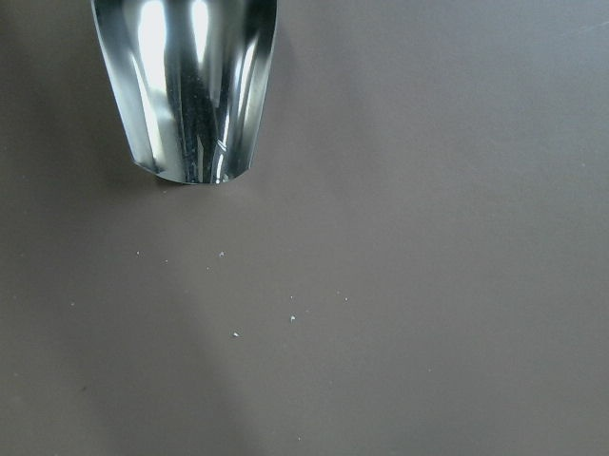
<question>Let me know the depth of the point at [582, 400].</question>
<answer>Approximately 31.6 cm.</answer>
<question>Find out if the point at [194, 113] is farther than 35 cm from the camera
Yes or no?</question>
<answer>No.</answer>
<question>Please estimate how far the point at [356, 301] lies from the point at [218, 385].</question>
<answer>Approximately 10.9 cm.</answer>
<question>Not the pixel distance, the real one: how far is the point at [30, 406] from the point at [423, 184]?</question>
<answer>Approximately 29.8 cm.</answer>
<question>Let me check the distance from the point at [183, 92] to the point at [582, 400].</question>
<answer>Approximately 34.4 cm.</answer>
